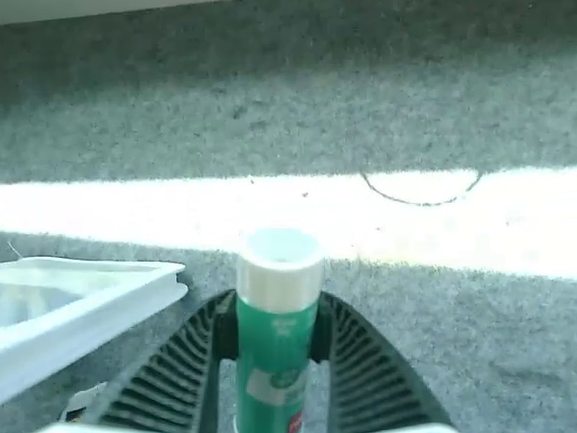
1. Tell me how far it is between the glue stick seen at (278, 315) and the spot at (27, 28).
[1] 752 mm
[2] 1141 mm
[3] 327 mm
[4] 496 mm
[4]
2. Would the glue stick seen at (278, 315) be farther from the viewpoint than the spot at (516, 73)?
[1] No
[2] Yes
[1]
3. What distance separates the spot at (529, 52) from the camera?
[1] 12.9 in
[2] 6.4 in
[1]
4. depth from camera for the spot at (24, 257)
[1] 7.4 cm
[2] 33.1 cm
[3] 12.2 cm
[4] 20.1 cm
[2]
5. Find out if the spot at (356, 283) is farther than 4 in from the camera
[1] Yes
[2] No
[1]
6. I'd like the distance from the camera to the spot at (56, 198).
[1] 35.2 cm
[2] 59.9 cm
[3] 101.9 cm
[1]
